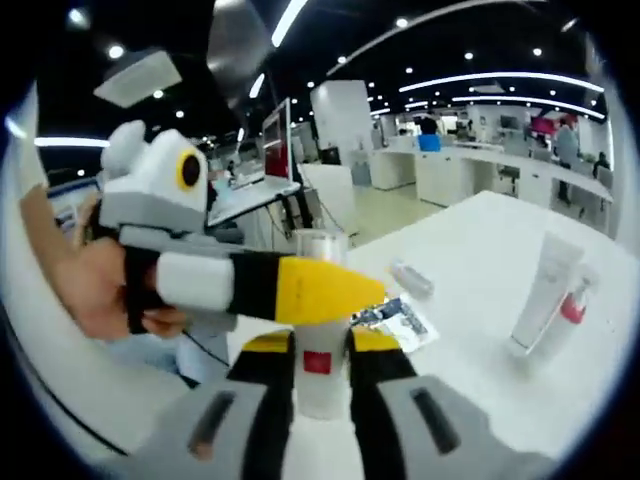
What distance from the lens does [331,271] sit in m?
0.074

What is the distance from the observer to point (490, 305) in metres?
0.271

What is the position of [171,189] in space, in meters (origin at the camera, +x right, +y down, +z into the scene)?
(-0.081, -0.026, 0.091)

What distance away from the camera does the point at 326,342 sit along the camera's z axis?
0.095 m

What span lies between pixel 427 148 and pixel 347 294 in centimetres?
319.7

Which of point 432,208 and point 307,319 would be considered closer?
point 307,319

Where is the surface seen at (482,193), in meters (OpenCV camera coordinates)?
(0.762, -0.208, 0.758)

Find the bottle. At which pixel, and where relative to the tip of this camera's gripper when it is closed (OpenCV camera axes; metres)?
[320,373], offset (-0.012, 0.016, -0.035)

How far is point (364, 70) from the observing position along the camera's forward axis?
11.426 ft

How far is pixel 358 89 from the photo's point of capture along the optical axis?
3.904 meters

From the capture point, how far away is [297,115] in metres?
4.895

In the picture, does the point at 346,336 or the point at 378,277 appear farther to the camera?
the point at 378,277

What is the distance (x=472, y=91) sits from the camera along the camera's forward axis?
3328mm

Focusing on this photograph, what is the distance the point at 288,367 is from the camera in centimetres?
7.8

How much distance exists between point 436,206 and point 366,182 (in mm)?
1871

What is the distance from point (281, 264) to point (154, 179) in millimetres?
81

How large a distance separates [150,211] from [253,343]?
8.4 cm

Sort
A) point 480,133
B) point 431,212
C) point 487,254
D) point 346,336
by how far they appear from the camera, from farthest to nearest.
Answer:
1. point 480,133
2. point 431,212
3. point 487,254
4. point 346,336
